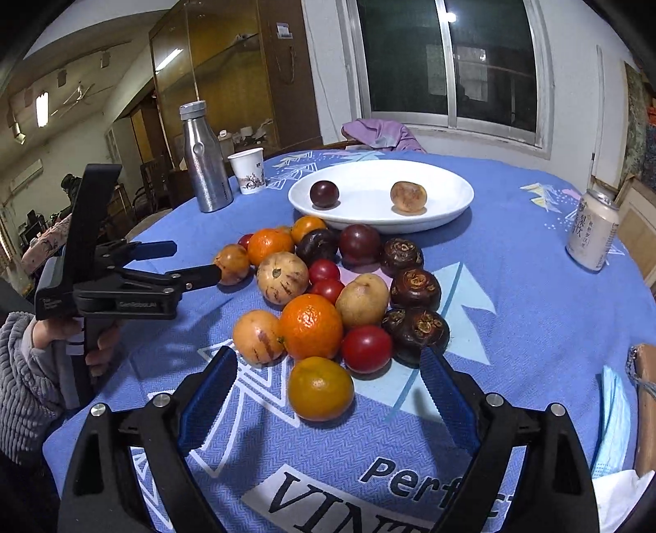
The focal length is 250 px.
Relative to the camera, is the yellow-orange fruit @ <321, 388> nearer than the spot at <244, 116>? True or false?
True
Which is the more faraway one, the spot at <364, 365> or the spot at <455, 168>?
The spot at <455, 168>
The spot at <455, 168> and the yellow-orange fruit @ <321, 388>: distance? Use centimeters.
52.2 cm
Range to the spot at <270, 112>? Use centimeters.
105.3 cm
